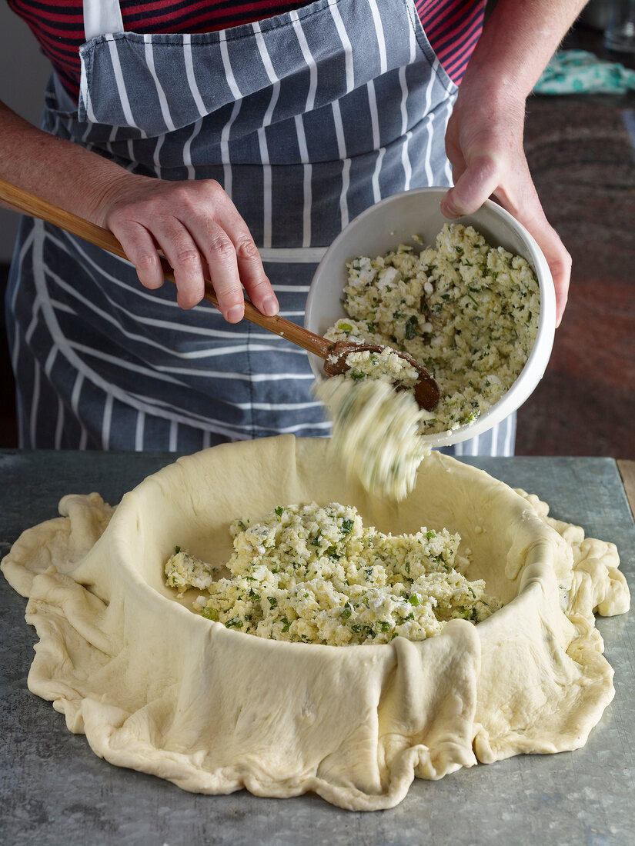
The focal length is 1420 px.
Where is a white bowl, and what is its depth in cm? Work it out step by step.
Position in the image: (429, 223)
Edges: (345, 228), (549, 350)
Size in the image = sqrt((549 - 345)**2 + (350 - 228)**2) = 238 px
Real size ~ 17.0 cm
Depth = focal length * real size / size in the image = 1420 * 17.0 / 238 = 101.4 cm
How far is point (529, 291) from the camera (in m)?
0.965
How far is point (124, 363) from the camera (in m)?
1.231
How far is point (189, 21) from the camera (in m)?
1.036
